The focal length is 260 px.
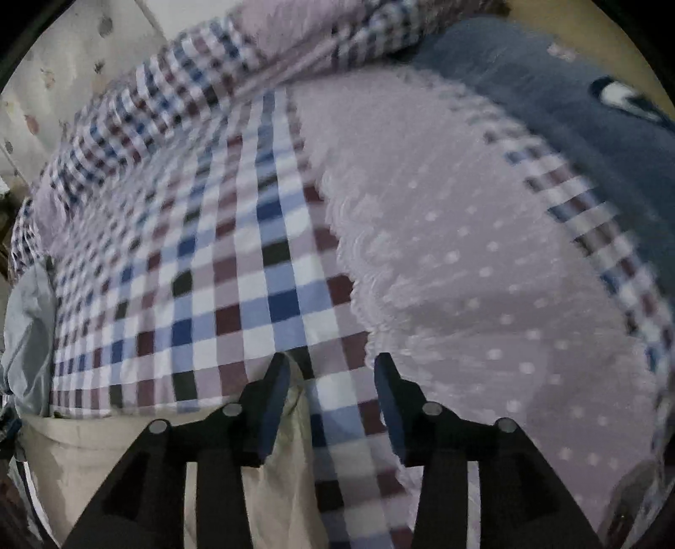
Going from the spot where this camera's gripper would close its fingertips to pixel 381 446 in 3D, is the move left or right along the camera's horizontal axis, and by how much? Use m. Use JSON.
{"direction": "right", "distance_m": 0.029}

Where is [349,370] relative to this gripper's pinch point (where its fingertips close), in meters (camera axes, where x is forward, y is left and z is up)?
(0.037, -0.010, -0.014)

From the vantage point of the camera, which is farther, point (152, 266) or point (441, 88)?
point (441, 88)

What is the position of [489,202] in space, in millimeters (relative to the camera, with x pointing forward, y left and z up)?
(201, -146, 84)

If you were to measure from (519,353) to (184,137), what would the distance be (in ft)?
1.962

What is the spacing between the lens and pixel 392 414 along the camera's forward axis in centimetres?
8.5

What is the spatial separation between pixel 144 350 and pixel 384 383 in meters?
0.222

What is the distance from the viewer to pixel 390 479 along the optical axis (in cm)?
12.9

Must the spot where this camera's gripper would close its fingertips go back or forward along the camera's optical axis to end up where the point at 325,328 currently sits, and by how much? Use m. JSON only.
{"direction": "forward", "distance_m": 0.051}

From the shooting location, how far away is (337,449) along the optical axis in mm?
144

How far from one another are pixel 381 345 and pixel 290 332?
0.064 metres

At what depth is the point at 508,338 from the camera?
5.91 inches

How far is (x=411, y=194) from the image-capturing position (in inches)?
8.47

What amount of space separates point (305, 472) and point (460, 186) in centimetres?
26.7

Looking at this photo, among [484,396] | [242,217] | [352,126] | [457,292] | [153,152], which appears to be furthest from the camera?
[153,152]

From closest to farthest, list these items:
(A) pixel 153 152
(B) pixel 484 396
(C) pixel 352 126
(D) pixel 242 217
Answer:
(B) pixel 484 396, (D) pixel 242 217, (C) pixel 352 126, (A) pixel 153 152

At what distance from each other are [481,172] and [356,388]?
0.791 feet

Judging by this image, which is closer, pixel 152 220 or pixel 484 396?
pixel 484 396

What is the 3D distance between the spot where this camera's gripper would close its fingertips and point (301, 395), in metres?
0.046

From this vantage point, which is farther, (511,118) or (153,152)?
(153,152)

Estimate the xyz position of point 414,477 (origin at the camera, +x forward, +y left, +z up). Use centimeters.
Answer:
(12.5, -5.1, -11.4)

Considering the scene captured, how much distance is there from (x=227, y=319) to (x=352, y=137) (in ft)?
0.778

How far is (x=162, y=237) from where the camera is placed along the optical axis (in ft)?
0.830

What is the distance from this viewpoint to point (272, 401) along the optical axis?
0.280 ft

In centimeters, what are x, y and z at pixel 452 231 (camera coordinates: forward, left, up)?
(19.4, -9.8, 5.1)

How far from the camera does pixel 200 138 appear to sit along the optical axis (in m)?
0.353

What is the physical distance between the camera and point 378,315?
17.8 centimetres
